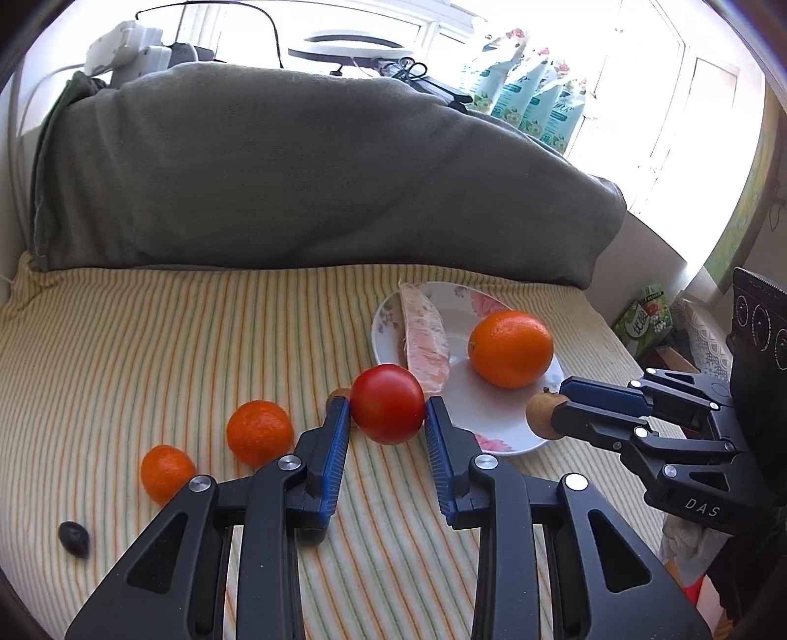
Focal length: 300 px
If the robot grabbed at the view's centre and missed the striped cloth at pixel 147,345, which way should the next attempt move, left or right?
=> left
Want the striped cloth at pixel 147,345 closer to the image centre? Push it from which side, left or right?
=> left
